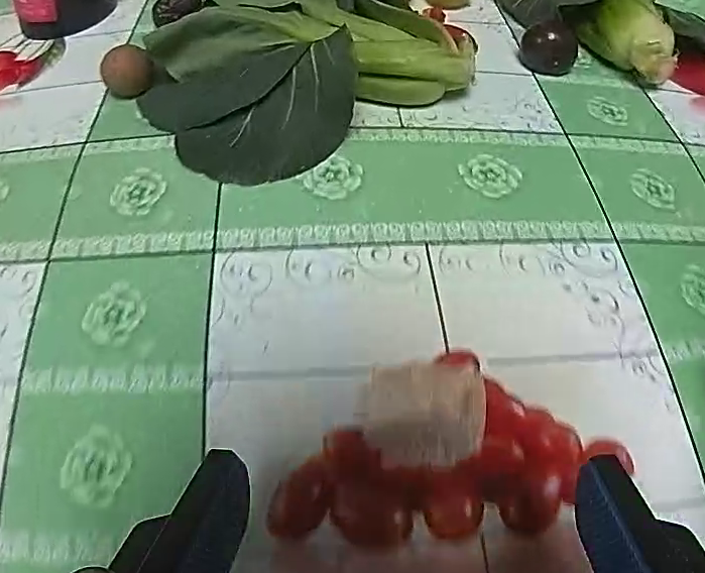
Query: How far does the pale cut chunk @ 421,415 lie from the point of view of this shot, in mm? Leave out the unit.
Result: 134
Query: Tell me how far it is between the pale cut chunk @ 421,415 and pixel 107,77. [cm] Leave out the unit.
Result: 19.9
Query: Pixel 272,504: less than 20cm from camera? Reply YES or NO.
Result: YES.
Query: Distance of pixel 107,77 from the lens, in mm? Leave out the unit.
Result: 240
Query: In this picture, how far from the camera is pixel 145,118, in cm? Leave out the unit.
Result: 23.7
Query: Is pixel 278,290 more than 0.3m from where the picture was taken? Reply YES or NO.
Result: NO.
